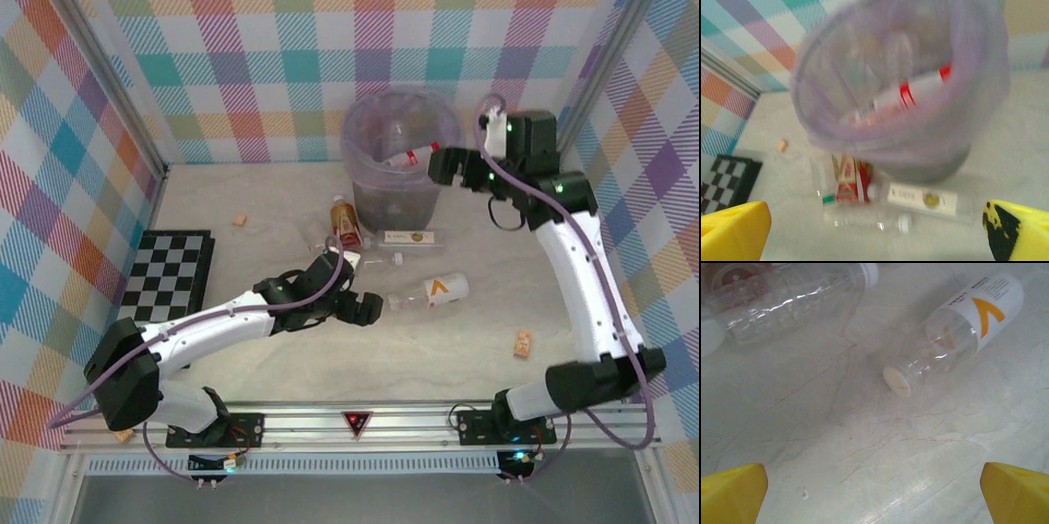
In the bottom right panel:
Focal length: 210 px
Input: Estimate how much forward motion is left before the fingertips come level with the orange-marked bottle at (956, 328). Answer in cm. Round it. Don't use digits.
Output: fifteen centimetres
Input: need to line up on the orange-marked bottle at (956, 328), how much each way
Answer in cm. Round it. Don't use digits.
Output: right: eight centimetres and up: four centimetres
